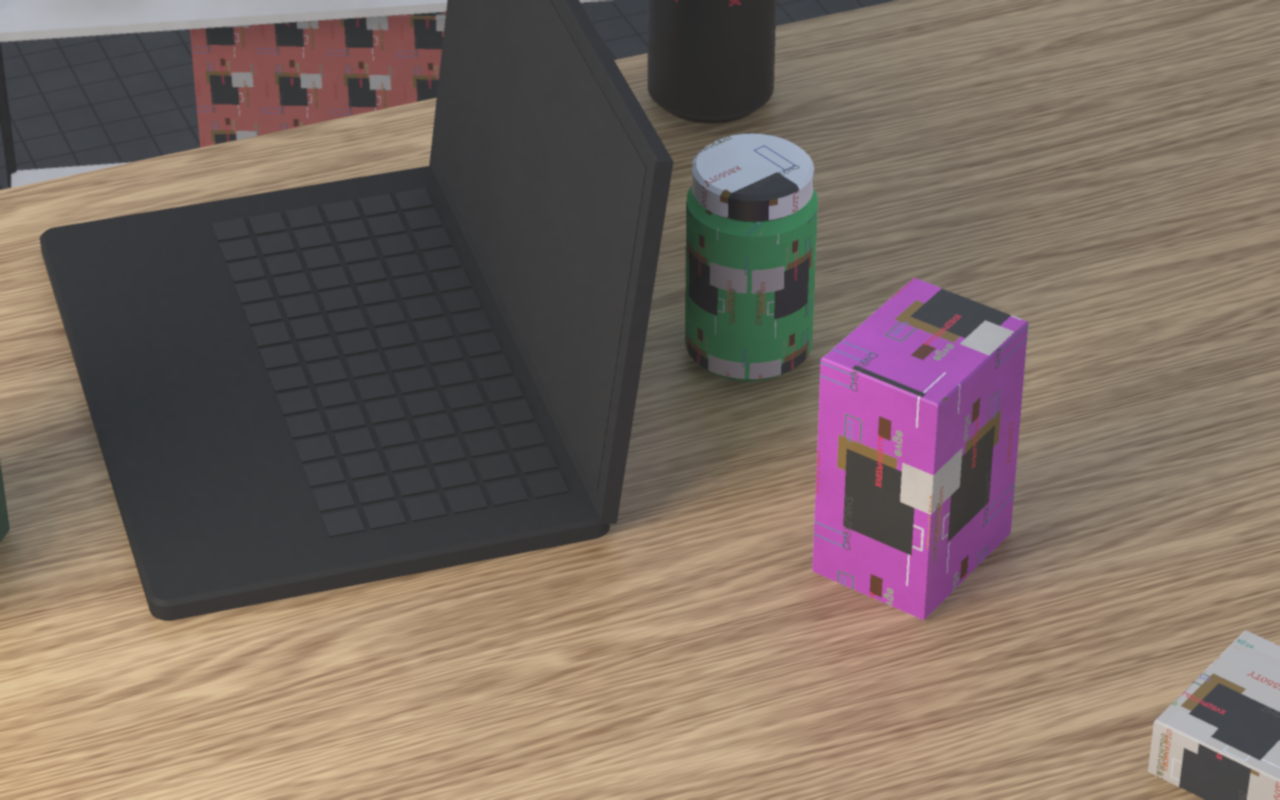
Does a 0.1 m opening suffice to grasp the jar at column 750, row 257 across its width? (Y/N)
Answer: Y
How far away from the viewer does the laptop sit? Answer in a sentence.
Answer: The laptop sits about 1.7 m away.
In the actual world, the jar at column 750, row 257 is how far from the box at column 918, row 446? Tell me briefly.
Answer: ~0.2 m
